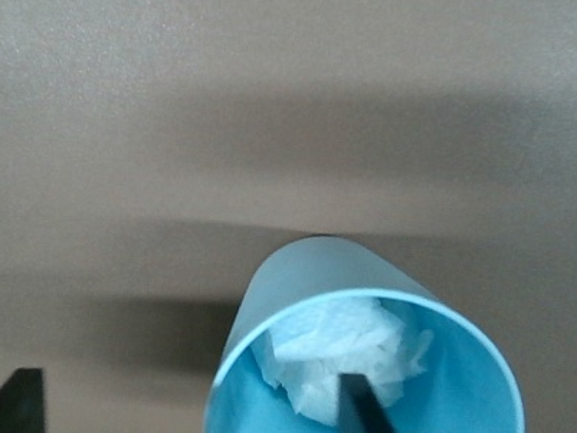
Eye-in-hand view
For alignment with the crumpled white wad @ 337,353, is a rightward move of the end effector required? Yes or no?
yes

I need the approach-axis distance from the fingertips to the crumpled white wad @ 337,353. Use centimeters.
1.1 centimeters

